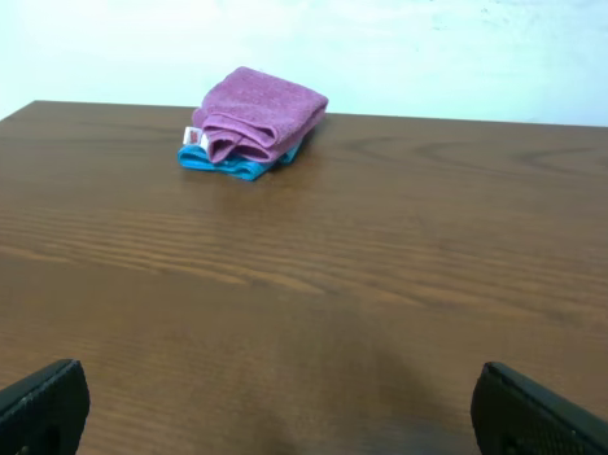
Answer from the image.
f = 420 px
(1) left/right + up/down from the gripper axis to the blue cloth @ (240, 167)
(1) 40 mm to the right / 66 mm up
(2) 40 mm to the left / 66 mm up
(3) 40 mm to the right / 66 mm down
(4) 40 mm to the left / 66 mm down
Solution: 4
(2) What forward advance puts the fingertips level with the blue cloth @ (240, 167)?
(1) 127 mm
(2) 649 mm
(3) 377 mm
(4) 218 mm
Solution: 3
